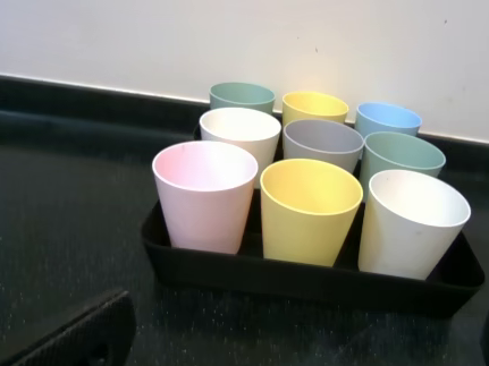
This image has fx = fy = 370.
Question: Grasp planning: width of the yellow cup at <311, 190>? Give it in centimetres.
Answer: 6.9 centimetres.

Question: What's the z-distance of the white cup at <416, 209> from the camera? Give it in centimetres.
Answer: 32.3 centimetres.

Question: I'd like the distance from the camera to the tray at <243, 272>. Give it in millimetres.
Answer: 279 millimetres.

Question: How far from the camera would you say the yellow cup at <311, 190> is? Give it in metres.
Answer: 0.322 metres.

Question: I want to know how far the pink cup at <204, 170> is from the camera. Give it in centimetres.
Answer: 31.3 centimetres.

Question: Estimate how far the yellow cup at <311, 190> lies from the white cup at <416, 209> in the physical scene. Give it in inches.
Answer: 3.7 inches.

